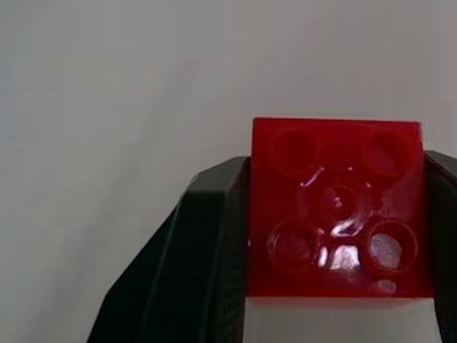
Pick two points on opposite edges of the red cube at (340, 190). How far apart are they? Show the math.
Real size ≈ 3.0 cm
Edges: (339, 298), (341, 121)
Size in pixels = √((341 − 339)² + (298 − 121)²) = 177 px
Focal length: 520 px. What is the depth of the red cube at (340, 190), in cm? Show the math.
Depth = focal length × real size ÷ size in pixels = 520 × 3.0 ÷ 177 = 8.8 cm
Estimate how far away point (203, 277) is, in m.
0.063
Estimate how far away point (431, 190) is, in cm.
8.8
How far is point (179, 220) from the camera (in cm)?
7.0
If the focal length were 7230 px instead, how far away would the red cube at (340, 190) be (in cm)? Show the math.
Depth = focal length × real size ÷ size in pixels = 7230 × 3.0 ÷ 177 = 122.5 cm
